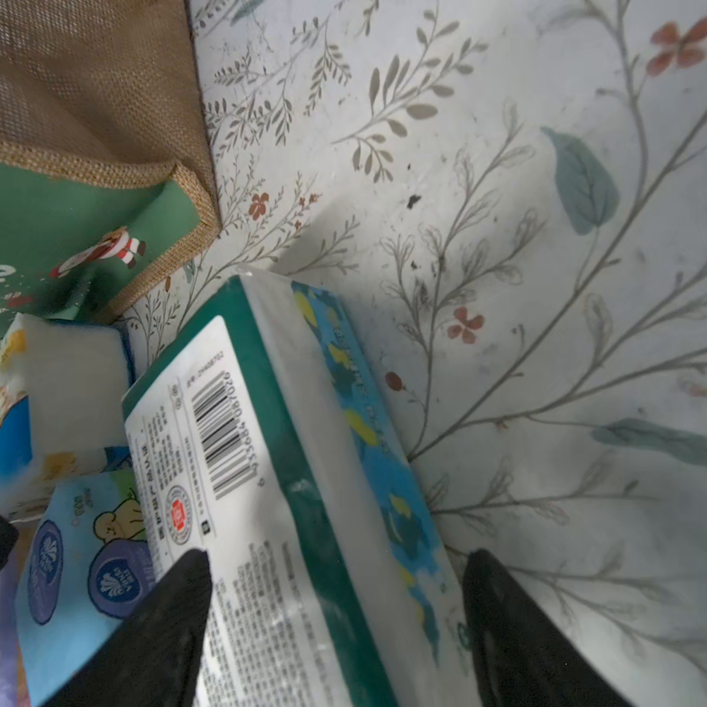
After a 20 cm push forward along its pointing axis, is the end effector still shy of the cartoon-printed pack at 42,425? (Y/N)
N
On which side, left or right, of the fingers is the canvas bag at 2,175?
Left
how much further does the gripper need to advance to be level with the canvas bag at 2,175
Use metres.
0.114 m
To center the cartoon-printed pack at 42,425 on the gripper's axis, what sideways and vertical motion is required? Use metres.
0.171 m left, 0.050 m down
